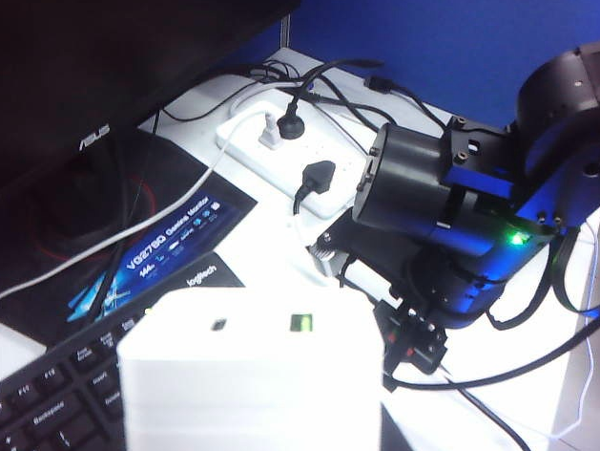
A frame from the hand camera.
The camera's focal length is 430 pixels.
From where the picture was taken, the spot at (x=300, y=268) is about 448 millimeters away.
By my estimate, the spot at (x=538, y=199) is 198 millimeters from the camera.
Looking at the spot at (x=555, y=190) and the spot at (x=384, y=164), the camera sits closer to the spot at (x=555, y=190).
